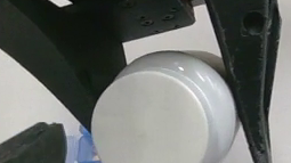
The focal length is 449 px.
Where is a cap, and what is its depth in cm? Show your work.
Position in the image: (161, 128)
Opposite edges: (93, 143), (232, 97)
Size in pixels = √((232 - 93)² + (143 - 97)²) = 146 px
Physical size ≈ 5.0 cm
Distance = focal length × physical size / size in pixels = 449 × 5.0 / 146 = 15.4 cm
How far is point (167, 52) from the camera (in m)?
0.155
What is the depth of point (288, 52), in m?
0.429
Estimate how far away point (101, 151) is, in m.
0.147
